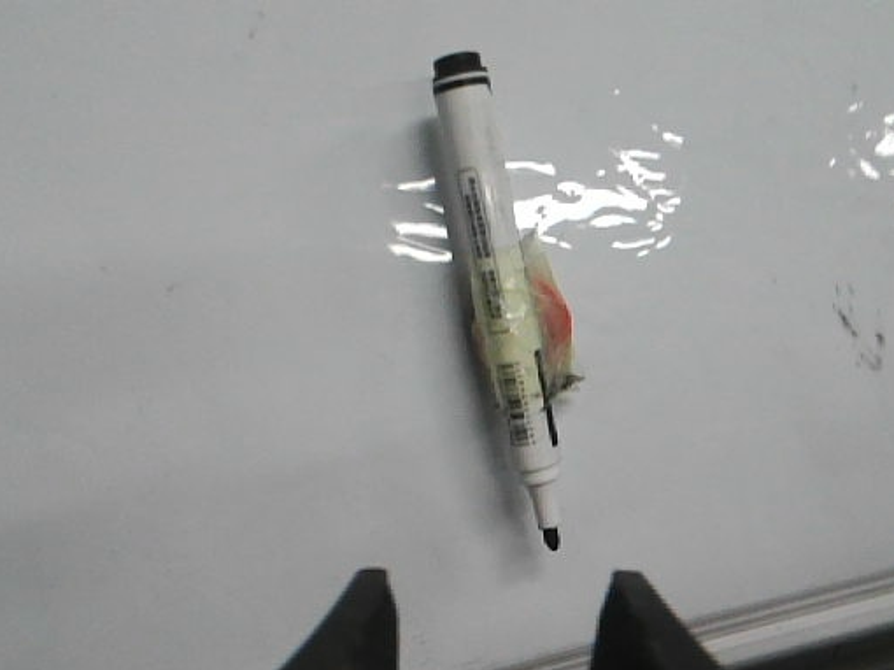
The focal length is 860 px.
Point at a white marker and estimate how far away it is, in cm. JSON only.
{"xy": [479, 192], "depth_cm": 23.0}
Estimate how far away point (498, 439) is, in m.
0.265
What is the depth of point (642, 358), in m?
0.269
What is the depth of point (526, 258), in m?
0.251
